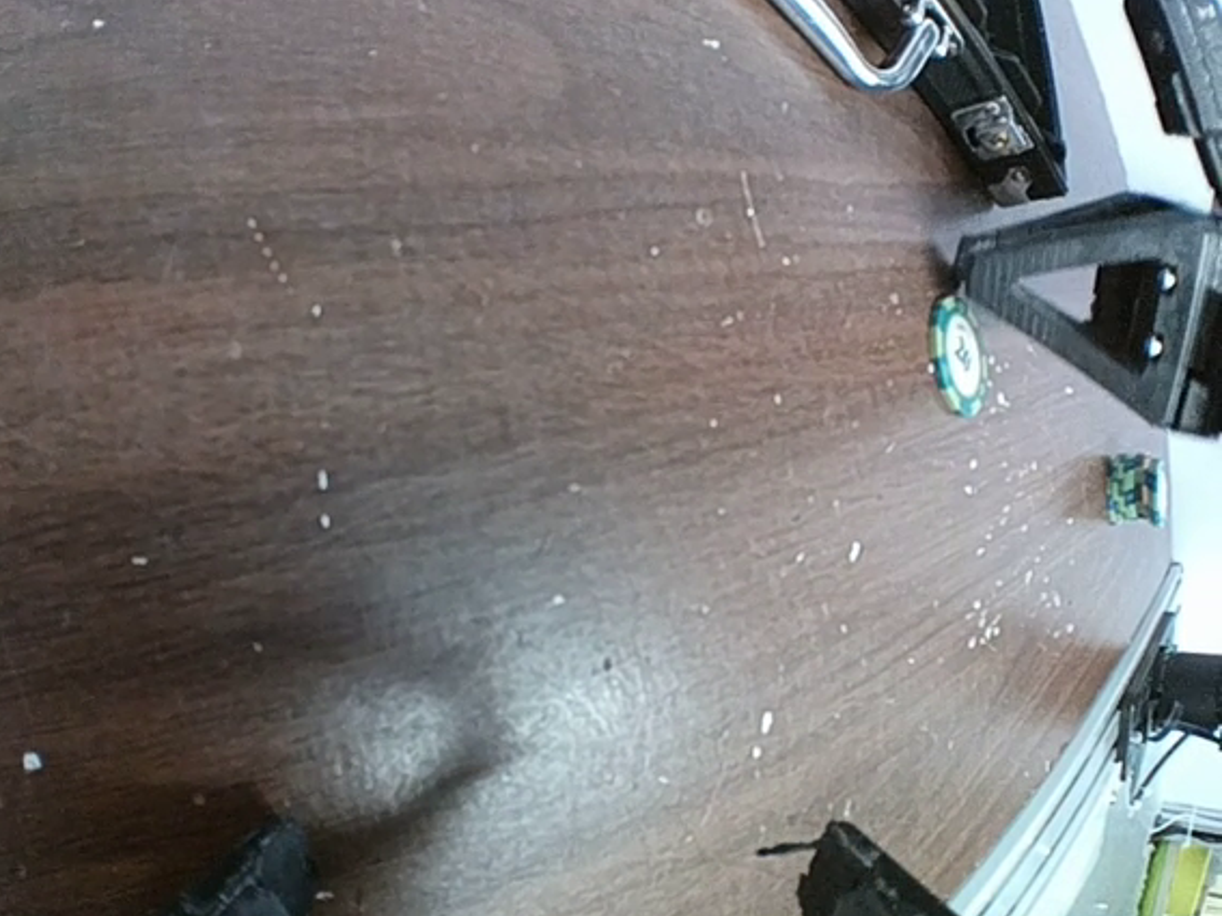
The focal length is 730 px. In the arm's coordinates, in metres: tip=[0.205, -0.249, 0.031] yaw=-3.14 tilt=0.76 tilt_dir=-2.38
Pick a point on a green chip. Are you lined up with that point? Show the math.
Green chip: pixel (955, 339)
Going straight down, the gripper lands at: (477, 815)
Error right in the picture: about 0.171 m
Error up in the picture: about 0.112 m
Picture right, in the arm's axes = (cos(yaw), sin(yaw)) = (cos(-3.14), sin(-3.14)) = (-1.000, -0.002)
Picture up, in the arm's axes = (-sin(yaw), cos(yaw)) = (0.002, -1.000)
Move = error right * picture right + error up * picture up = 0.171 * (-1.000, -0.002) + 0.112 * (0.002, -1.000) = (-0.171, -0.112) m
Goal = tip + move = (0.205, -0.249) + (-0.171, -0.112) = (0.034, -0.361) m
Distance to move = sqrt((-0.171)^2 + (-0.112)^2) = 0.204 m
Lined up (within 0.02 m)? 0.204 >= 0.02, so no
